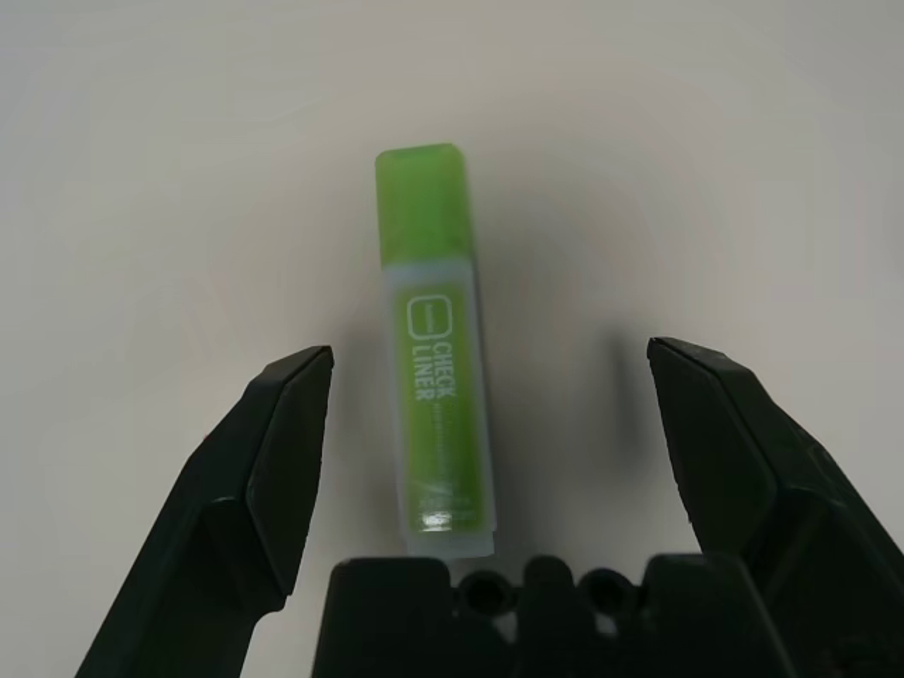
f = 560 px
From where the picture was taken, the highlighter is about 14.6 centimetres away.
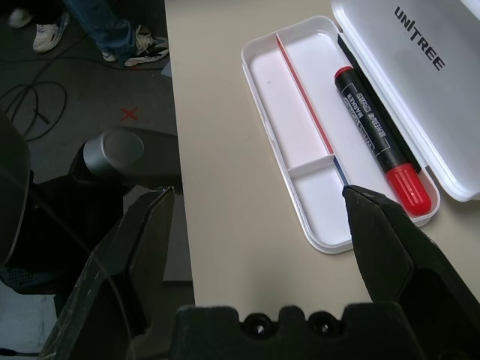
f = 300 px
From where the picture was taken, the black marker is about 20.7 centimetres away.
